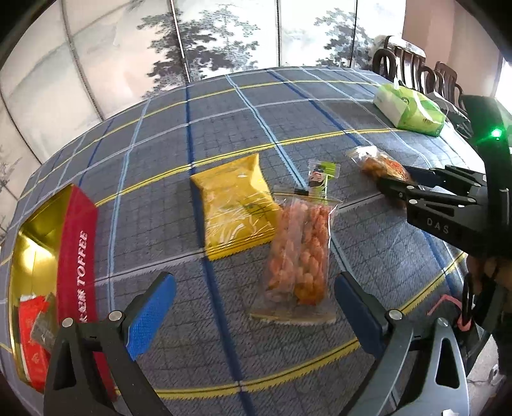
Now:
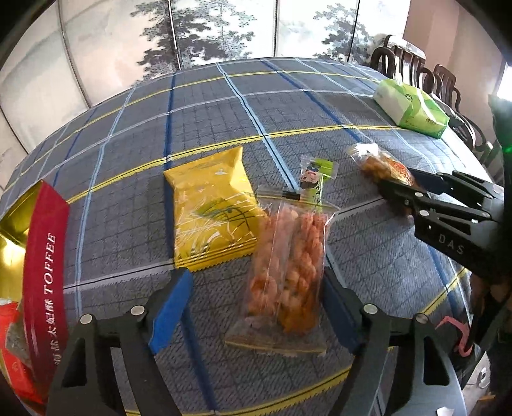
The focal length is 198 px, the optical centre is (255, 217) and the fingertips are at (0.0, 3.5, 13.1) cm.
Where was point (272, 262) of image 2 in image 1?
[288, 245]
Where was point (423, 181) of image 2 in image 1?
[418, 176]
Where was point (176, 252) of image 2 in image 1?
[206, 242]
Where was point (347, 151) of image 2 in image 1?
[348, 154]
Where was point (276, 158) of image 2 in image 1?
[287, 162]
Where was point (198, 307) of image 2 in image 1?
[226, 286]
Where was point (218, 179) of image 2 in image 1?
[240, 181]
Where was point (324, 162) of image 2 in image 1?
[328, 164]
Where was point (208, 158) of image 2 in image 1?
[229, 164]
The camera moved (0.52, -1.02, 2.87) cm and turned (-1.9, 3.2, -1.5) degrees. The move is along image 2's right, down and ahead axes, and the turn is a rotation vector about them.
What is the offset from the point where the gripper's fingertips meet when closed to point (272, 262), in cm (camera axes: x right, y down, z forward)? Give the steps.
Match in image 1: (288, 245)
Lens distortion: small
With the camera's turn undone = (288, 245) rotated by (1.9, -3.2, 1.5) degrees = (276, 239)
Shift in y = 239 − 262 = -23 px
Pixels from centre = 239 − 217 = 22 px
Depth = (focal length × move down − pixels from centre × move ahead) / shift = (198 × (-1.02) − 22 × 2.87) / (-23) = (-201.96 − 63.14) / (-23) = -265.1 / (-23) = 11.5 cm
Right of the camera = (x − centre x) × depth / focal length = (272 − 255) × 11.5 / 198 = 1.0 cm
Down from the camera = (y − centre y) × depth / focal length = (262 − 217) × 11.5 / 198 = 2.6 cm
Offset = (right, down, depth) − fingertips = (1.0, 2.6, 11.5) − (0.0, 3.5, 13.1) = (1.0, -0.9, -1.6) cm
Would the fingertips close on that exact spot? maybe
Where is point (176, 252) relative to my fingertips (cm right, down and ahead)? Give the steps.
Match in image 1: (206, 242)
Lens distortion: too large to triangulate
Depth by eye ≈ 12.3 cm
Right of the camera ≈ -5.3 cm
Down from the camera ≈ 2.4 cm
Offset = (right, down, depth) − fingertips = (-5.3, 2.4, 12.3) − (0.0, 3.5, 13.1) = (-5.3, -1.1, -0.8) cm
Would the fingertips close on that exact spot? no
